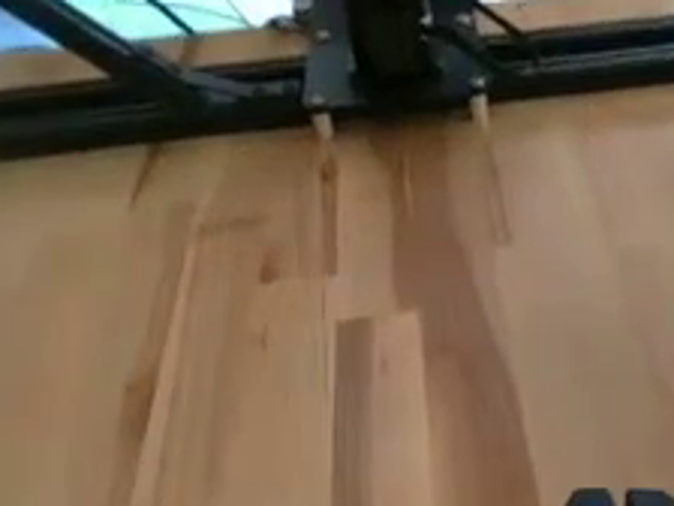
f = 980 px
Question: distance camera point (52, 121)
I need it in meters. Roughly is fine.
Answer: 0.73m

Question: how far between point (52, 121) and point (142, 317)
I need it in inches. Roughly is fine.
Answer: 9in

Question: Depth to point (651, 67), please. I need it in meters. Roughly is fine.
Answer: 0.67m

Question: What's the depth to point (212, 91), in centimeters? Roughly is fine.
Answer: 71cm

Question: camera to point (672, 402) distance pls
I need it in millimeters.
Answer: 428mm

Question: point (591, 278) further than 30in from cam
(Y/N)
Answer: N

